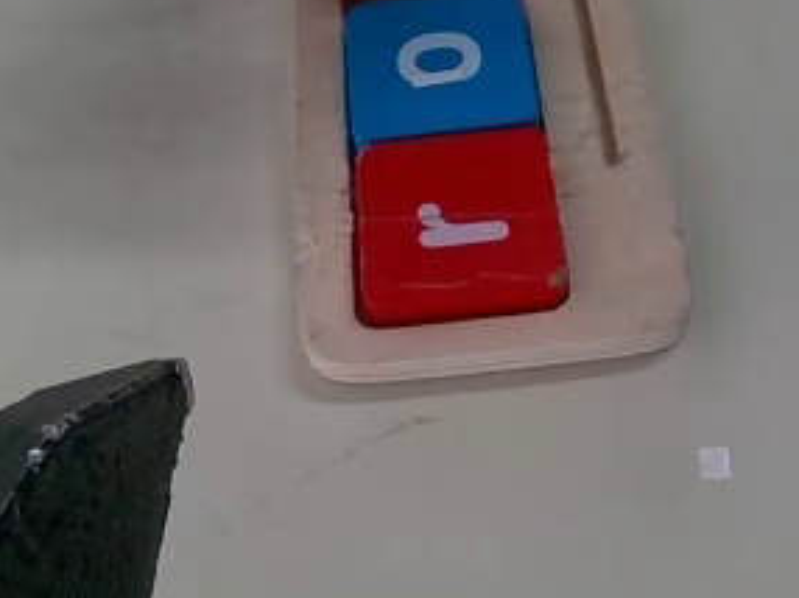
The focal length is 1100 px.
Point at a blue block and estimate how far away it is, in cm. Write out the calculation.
Position in the image: (440, 62)
Edge pixels: (348, 77), (533, 50)
Apparent size = √((533 − 348)² + (77 − 50)²) = 187 px
Actual size ≈ 3.1 cm
Distance from the camera = focal length × actual size / apparent size = 1100 × 3.1 / 187 = 18.2 cm
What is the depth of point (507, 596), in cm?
14.7
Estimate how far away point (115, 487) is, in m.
0.083
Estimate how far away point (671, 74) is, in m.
0.190
